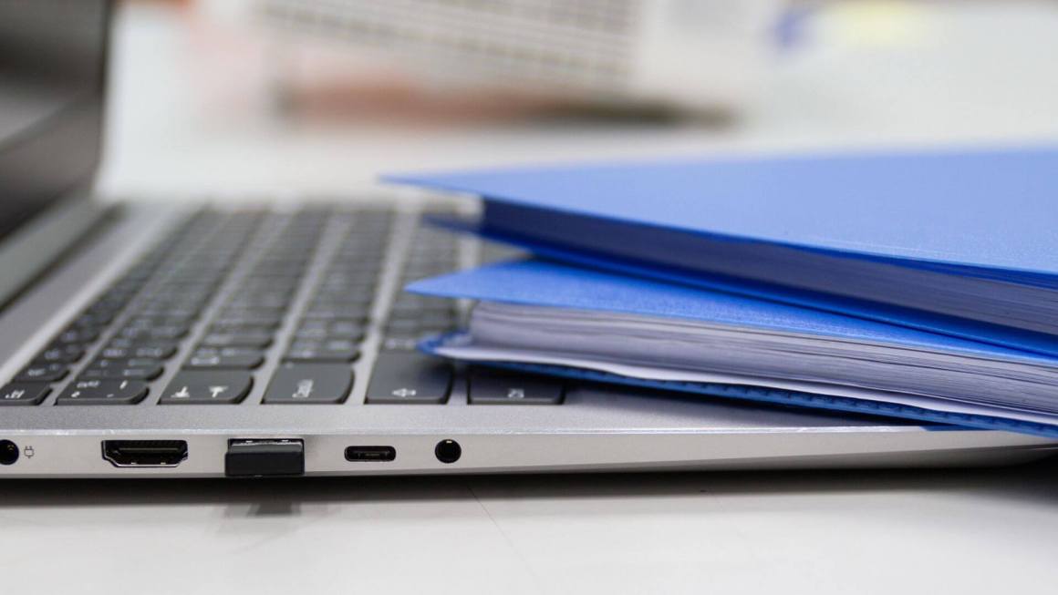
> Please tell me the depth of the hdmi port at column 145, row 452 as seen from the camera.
Its depth is about 0.258 metres.
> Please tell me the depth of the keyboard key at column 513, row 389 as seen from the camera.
Its depth is about 0.271 metres.
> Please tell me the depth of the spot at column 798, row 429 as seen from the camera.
Its depth is about 0.256 metres.
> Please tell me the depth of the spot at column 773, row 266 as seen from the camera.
Its depth is about 0.275 metres.
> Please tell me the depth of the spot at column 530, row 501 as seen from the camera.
Its depth is about 0.260 metres.
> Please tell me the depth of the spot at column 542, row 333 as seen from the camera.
Its depth is about 0.276 metres.
